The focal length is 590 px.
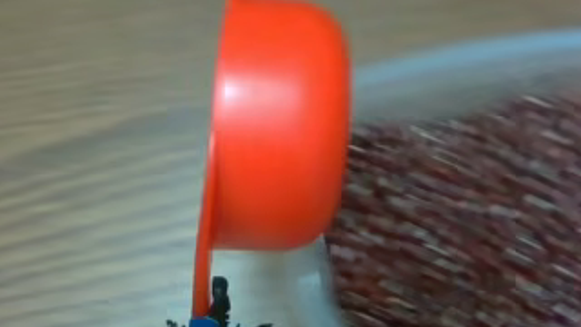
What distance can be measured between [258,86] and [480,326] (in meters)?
0.167

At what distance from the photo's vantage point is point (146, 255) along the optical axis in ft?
0.891

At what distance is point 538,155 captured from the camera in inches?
9.83

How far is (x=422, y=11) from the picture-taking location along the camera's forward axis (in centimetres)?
30.5

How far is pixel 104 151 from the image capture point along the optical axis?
0.932 ft

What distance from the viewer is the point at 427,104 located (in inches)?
9.46

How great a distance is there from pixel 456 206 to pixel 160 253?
132 millimetres

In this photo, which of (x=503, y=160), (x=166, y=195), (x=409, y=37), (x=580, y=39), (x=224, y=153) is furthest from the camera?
(x=409, y=37)

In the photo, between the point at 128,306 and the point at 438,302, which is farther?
the point at 128,306

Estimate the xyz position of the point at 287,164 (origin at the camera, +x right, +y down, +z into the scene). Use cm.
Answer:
(-0.1, 0.0, 11.0)

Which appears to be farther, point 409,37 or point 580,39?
point 409,37

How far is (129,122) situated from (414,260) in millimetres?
149

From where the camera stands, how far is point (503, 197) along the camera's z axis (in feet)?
0.814

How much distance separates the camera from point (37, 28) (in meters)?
0.301

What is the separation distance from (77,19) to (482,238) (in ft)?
0.737

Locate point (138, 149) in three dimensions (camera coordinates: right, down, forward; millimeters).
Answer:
(-75, -7, 284)

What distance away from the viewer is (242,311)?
0.266 m

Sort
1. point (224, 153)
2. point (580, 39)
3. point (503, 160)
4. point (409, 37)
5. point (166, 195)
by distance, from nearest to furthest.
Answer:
point (224, 153)
point (580, 39)
point (503, 160)
point (166, 195)
point (409, 37)

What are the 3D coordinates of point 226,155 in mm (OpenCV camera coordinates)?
(-12, -2, 107)

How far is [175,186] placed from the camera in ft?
0.919

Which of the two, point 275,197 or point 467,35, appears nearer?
point 275,197

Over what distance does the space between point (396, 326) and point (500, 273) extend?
0.047 meters
